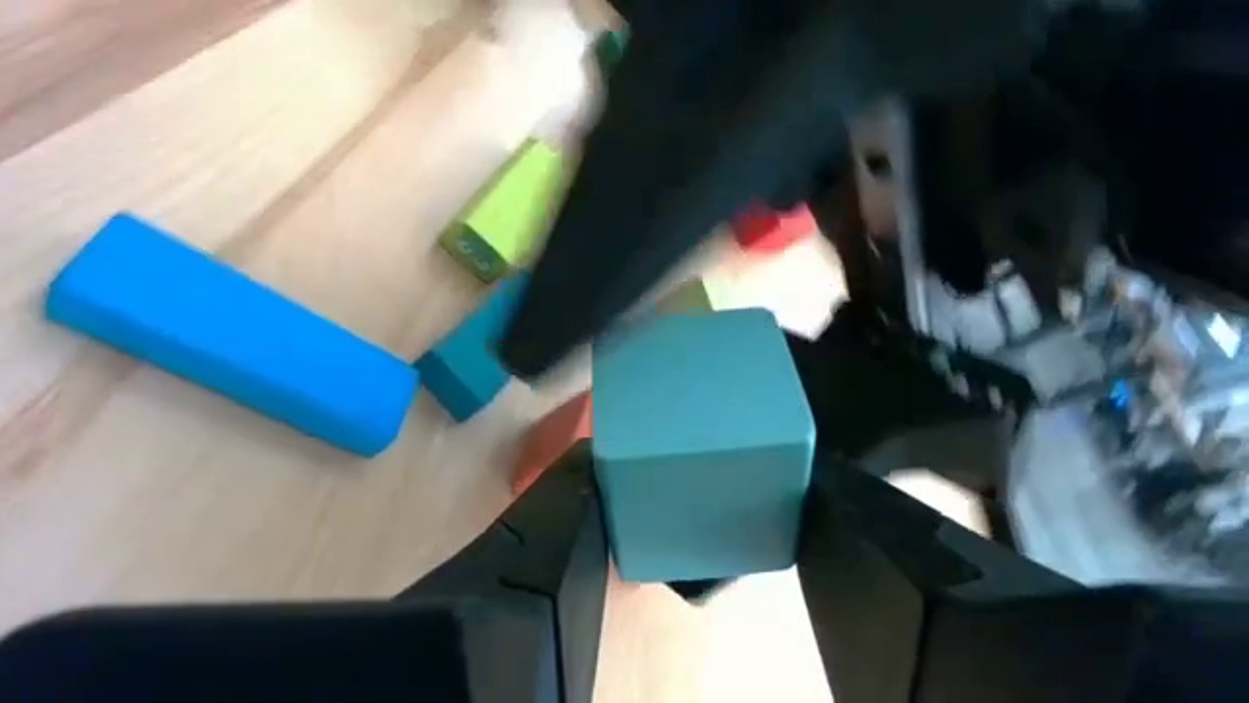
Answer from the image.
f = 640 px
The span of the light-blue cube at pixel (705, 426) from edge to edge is 3 centimeters.
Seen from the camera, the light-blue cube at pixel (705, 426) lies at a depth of 9 centimeters.
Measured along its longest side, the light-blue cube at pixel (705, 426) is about 4 centimeters.
